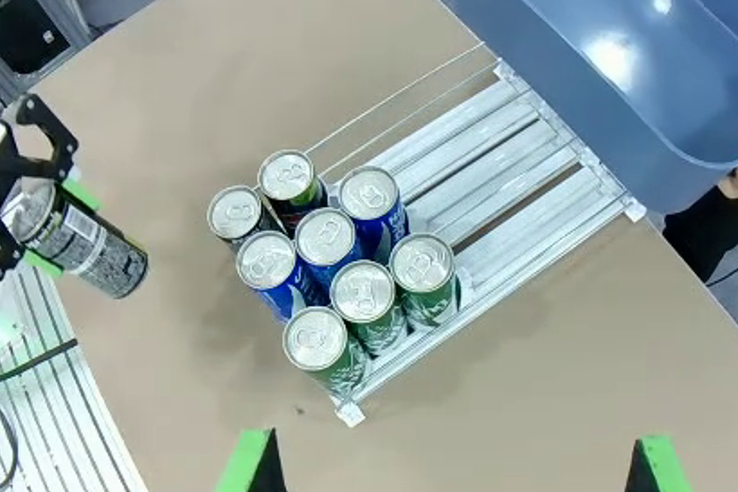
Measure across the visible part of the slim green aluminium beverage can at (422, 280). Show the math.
Actual size ≈ 4.7 cm
Edge pixels: (398, 285), (456, 274)
Size in pixels = √((456 − 398)² + (285 − 274)²) = 59 px
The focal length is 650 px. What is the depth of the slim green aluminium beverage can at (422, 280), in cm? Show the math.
Distance = focal length × actual size / size in pixels = 650 × 4.7 / 59 = 51.8 cm
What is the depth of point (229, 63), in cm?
77.6
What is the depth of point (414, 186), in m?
0.692
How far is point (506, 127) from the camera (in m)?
0.712
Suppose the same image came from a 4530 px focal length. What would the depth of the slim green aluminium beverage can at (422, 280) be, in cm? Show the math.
Distance = focal length × actual size / size in pixels = 4530 × 4.7 / 59 = 360.9 cm
